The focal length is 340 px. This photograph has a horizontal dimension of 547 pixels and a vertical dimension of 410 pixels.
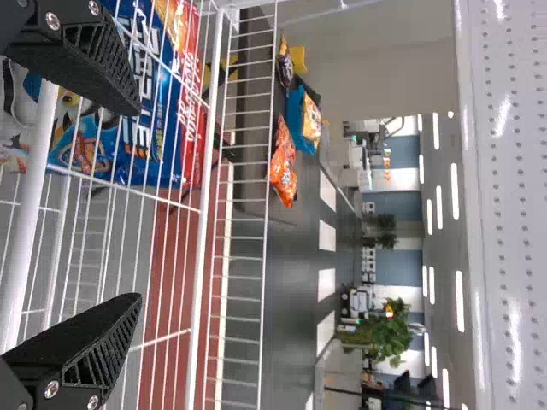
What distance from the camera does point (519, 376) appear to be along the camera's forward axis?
34.7cm

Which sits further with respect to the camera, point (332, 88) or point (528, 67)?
point (332, 88)

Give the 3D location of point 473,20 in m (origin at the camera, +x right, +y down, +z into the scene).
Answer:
(0.245, -0.229, 0.418)

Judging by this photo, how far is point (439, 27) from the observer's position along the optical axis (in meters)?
1.430

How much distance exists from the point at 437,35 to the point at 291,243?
3248 millimetres

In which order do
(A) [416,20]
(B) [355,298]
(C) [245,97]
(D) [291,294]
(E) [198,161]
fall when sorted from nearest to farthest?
(E) [198,161]
(C) [245,97]
(A) [416,20]
(D) [291,294]
(B) [355,298]

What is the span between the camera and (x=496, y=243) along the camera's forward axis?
0.372 meters

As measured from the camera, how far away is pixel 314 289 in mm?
5415

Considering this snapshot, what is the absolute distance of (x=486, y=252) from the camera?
1.227 feet

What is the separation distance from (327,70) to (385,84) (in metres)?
0.333

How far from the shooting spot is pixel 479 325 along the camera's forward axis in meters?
0.363

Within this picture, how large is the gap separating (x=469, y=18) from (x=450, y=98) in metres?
1.664

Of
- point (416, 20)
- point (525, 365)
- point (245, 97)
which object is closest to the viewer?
point (525, 365)

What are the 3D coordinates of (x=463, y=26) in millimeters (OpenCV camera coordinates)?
(235, -224, 421)

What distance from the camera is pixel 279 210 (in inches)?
55.74

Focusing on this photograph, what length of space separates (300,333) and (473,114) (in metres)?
4.654

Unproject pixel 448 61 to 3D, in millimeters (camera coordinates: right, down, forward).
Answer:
(798, -665, 1559)

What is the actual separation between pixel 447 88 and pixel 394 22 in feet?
1.705

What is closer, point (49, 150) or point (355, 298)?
point (49, 150)

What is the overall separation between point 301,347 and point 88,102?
4787mm

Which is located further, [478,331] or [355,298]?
[355,298]

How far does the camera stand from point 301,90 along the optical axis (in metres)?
1.497

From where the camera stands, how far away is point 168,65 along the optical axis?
1.488ft
